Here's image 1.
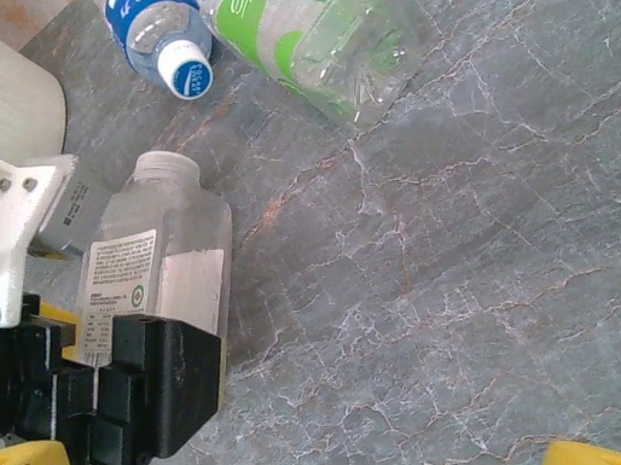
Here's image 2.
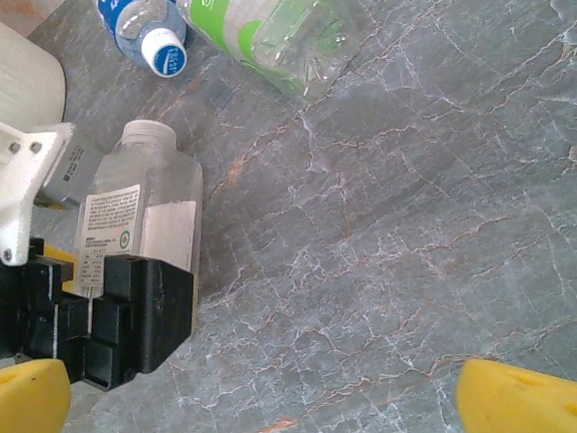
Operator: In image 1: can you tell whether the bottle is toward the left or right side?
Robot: left
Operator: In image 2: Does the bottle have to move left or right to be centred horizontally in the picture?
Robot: right
